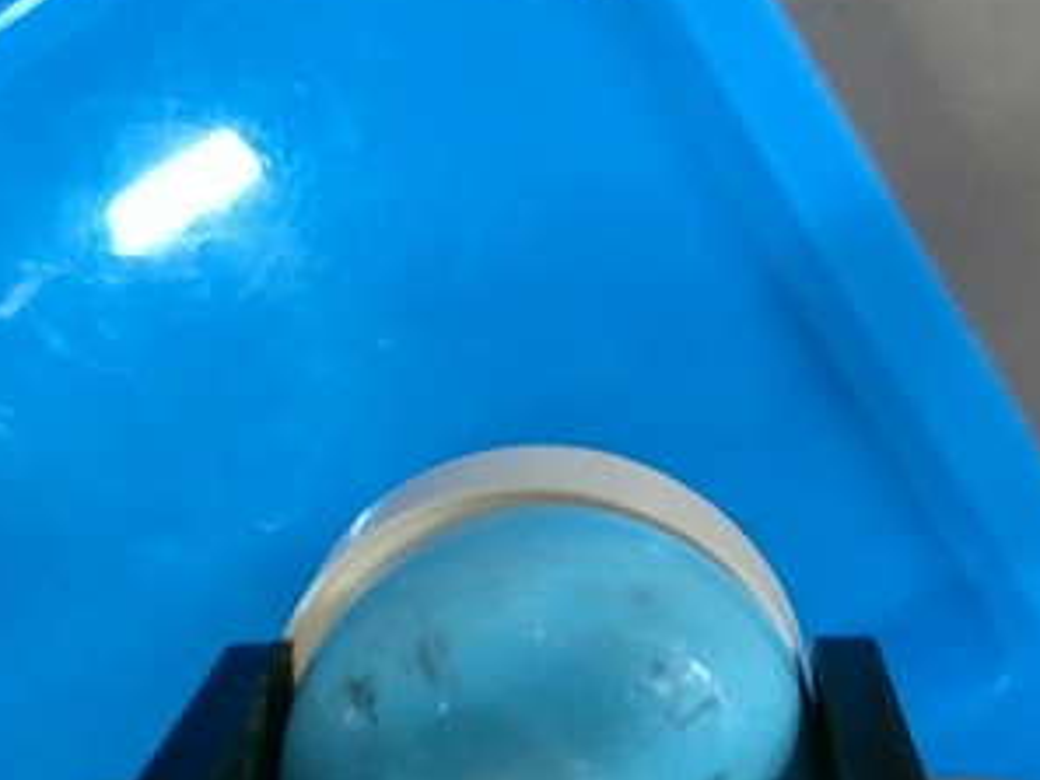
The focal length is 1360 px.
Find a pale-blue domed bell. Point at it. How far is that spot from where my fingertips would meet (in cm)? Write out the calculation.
Where the fingertips would meet: pixel (548, 697), depth ~ 16.4 cm
Pale-blue domed bell: pixel (544, 771), depth ~ 12.7 cm
Forward = object depth - fingertip depth = 12.7 - 16.4 = -3.7 cm
Right of the fingertips ~ 0.2 cm
Down from the fingertips ~ -0.7 cm
Total distance = sqrt(forward**2 + right**2 + down**2) = sqrt((-3.7)**2 + 0.2**2 + (-0.7)**2) = 3.8 cm
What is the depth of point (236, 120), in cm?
26.2
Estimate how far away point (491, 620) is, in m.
0.132
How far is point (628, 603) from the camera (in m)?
0.133
